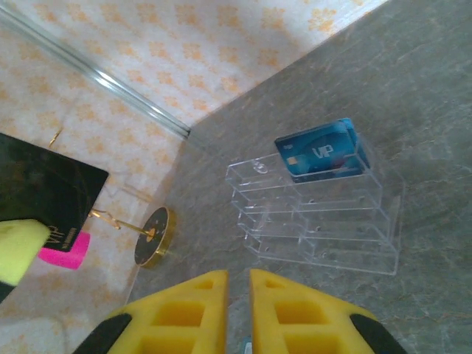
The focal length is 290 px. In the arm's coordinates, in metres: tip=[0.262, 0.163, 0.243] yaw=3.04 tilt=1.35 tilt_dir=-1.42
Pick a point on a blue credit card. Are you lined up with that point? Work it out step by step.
Blue credit card: at (320, 153)
Going straight down, the gripper lands: below the picture
Offset right in the picture ≈ -0.018 m
Offset up in the picture ≈ 0.181 m
Picture right, in the arm's axes = (cos(yaw), sin(yaw)) = (cos(3.04), sin(3.04)) = (-0.995, 0.101)
Picture up, in the arm's axes = (-sin(yaw), cos(yaw)) = (-0.101, -0.995)
Move = offset right × picture right + offset up × picture up = -0.018 × (-0.995, 0.101) + 0.181 × (-0.101, -0.995) = (0.000, -0.182) m
New position = tip + move = (0.262, 0.163) + (0.000, -0.182) = (0.262, -0.019) m
Length of the move = √(0.000² + (-0.182)²) = 0.182 m
Lined up (within 0.02 m)? 0.182 ≥ 0.02, so no
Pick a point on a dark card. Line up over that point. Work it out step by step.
Dark card: at (48, 187)
Going straight down, the gripper lands: below the picture
Offset right in the picture ≈ -0.087 m
Offset up in the picture ≈ 0.063 m
Picture right, in the arm's axes = (cos(yaw), sin(yaw)) = (cos(3.04), sin(3.04)) = (-0.995, 0.101)
Picture up, in the arm's axes = (-sin(yaw), cos(yaw)) = (-0.101, -0.995)
Move = offset right × picture right + offset up × picture up = -0.087 × (-0.995, 0.101) + 0.063 × (-0.101, -0.995) = (0.080, -0.071) m
New position = tip + move = (0.262, 0.163) + (0.080, -0.071) = (0.342, 0.092) m
Length of the move = √(0.080² + (-0.071)²) = 0.107 m
Lined up already (within 0.02 m)? 0.107 ≥ 0.02, so no
